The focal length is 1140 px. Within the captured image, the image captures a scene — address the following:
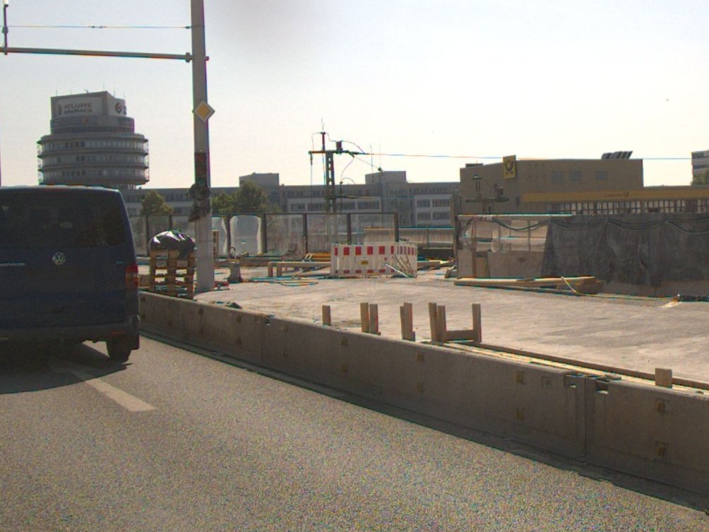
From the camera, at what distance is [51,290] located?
40.3ft

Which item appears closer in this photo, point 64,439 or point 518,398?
point 518,398

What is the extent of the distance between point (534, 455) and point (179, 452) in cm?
249

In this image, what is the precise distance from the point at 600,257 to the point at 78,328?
42.0ft

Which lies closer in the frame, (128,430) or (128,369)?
(128,430)

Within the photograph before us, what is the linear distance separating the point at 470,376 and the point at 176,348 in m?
7.08

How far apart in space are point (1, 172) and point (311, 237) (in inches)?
805

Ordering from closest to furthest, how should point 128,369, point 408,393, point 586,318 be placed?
point 408,393 < point 128,369 < point 586,318

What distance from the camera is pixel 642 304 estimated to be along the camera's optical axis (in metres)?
18.5

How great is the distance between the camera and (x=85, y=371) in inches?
505

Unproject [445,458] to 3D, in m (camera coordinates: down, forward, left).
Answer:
(1.24, 7.76, -0.62)

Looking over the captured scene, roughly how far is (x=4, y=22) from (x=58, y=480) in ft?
67.1

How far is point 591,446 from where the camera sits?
7264mm

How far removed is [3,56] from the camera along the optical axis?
25957 millimetres

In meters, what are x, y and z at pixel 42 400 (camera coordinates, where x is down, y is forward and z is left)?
(1.17, 10.81, 2.83)

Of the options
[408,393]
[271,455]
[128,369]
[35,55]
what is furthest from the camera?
[35,55]

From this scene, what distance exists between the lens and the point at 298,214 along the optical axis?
4651cm

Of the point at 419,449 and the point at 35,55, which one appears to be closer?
the point at 419,449

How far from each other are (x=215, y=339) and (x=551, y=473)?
7764 mm

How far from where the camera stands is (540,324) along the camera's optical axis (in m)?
16.5

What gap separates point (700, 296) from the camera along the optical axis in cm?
1844

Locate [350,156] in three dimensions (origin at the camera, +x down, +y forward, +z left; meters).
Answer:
(-5.55, 60.76, 0.18)

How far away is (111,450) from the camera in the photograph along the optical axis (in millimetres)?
8332
